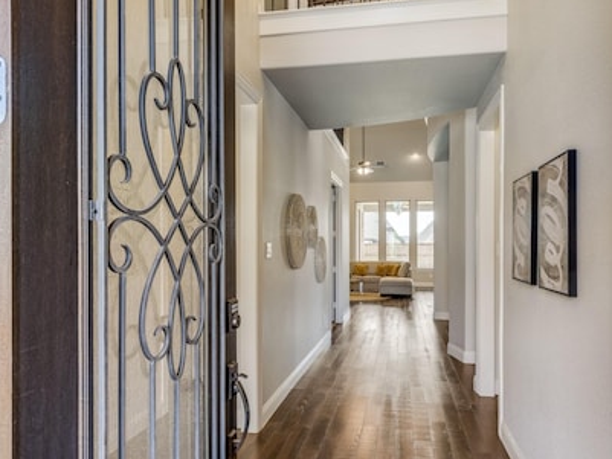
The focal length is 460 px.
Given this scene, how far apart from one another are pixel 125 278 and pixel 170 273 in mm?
148

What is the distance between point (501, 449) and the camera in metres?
2.74

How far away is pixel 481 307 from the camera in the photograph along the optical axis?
374 centimetres

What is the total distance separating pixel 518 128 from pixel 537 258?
31.7 inches

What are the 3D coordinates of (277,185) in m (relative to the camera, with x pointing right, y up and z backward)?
(-0.22, 0.34, -3.60)

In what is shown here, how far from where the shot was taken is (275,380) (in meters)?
3.52

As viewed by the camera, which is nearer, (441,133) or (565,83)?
(565,83)

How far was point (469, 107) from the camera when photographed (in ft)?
13.1

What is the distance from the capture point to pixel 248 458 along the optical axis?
8.93 feet

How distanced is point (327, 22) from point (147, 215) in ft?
8.31

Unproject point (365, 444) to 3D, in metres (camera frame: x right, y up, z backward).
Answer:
(0.39, -1.38, -2.85)

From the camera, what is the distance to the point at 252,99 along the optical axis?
3.09 m

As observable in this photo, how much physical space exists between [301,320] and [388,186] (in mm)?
8656

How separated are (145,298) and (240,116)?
7.35 ft

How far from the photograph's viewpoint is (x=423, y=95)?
371cm

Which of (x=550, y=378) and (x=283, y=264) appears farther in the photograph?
(x=283, y=264)

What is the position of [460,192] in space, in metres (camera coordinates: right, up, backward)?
(1.69, 0.39, -4.93)

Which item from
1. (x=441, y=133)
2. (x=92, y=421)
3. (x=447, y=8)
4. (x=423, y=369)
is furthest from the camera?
(x=441, y=133)

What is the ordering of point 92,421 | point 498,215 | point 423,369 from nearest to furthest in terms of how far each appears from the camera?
point 92,421 < point 498,215 < point 423,369

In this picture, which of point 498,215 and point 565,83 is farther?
point 498,215

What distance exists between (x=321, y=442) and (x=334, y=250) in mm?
4243

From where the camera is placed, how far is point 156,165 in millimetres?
1113

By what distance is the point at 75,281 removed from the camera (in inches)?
31.4
